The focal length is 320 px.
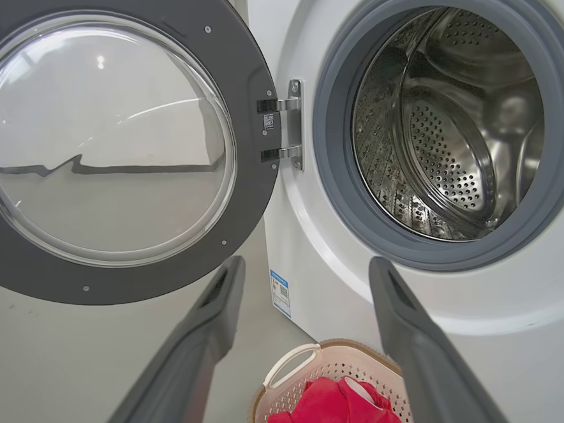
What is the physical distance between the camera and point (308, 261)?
1.935ft

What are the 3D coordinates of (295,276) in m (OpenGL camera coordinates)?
(0.027, -0.136, -0.648)

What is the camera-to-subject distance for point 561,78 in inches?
9.74

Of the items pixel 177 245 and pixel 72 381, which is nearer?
pixel 177 245

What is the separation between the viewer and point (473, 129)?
0.620 metres

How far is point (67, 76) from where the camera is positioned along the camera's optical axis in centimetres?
34.6

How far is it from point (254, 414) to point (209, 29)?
504 millimetres

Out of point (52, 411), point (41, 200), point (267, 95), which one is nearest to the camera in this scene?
point (41, 200)

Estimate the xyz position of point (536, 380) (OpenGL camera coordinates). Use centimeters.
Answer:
(27.7, -18.5, -31.9)

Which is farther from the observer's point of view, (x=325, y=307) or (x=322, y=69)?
(x=325, y=307)

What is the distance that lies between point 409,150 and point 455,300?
0.424m

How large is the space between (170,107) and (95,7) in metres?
0.125

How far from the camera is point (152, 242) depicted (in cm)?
47.3

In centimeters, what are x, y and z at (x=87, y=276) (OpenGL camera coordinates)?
(-27.4, -9.2, -44.6)

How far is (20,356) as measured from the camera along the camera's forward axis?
2.237ft

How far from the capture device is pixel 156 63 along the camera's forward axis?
380mm

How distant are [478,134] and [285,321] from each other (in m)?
0.592

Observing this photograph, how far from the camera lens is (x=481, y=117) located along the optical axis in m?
0.598

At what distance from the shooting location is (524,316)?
323 mm

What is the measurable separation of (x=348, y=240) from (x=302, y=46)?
307 millimetres

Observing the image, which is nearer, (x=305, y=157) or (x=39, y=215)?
(x=39, y=215)

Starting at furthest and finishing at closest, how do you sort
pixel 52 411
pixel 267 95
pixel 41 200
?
1. pixel 52 411
2. pixel 267 95
3. pixel 41 200

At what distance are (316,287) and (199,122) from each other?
36.0 cm
